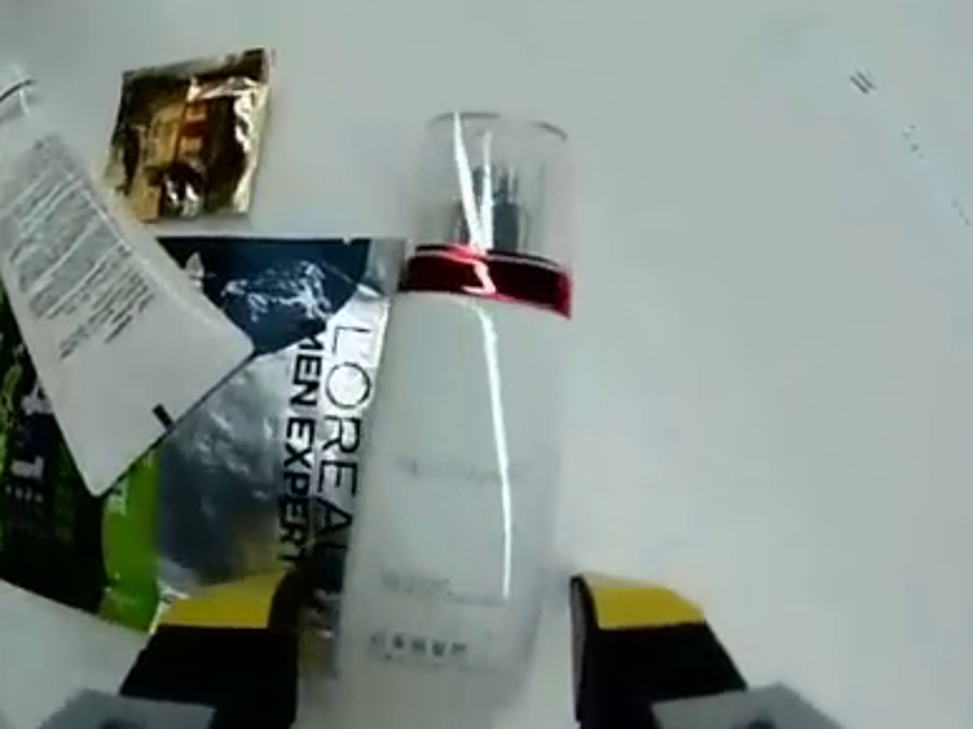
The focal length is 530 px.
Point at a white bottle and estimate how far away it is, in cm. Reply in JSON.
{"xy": [451, 554], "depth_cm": 9.4}
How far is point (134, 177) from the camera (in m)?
0.15
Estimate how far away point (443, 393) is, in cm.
10.2
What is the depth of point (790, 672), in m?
0.11
